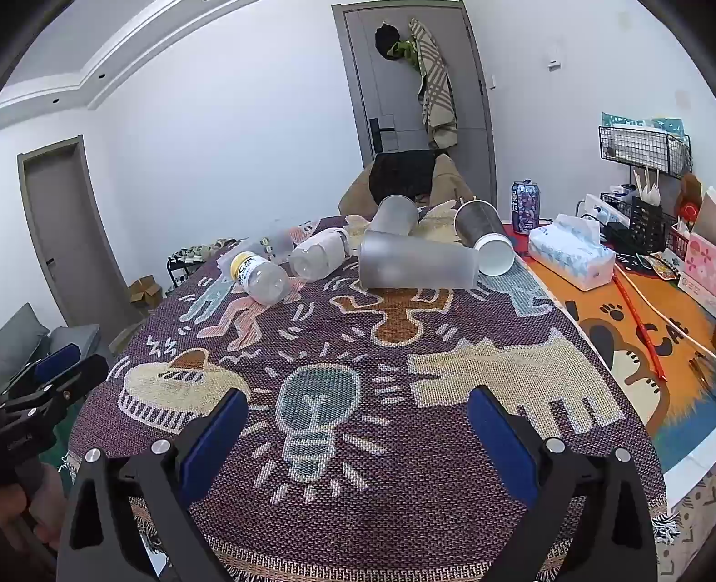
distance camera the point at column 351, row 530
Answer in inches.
roughly 5.1 in

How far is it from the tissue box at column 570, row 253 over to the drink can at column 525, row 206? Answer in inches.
roughly 8.2 in

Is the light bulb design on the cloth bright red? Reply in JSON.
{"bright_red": false, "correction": "The light bulb design is grey-green."}

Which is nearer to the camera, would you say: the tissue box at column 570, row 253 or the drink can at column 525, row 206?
the tissue box

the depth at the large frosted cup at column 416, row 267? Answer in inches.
roughly 13.9 in

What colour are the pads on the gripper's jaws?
The pads on the gripper's jaws are dark blue.

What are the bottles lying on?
A patterned woven cloth

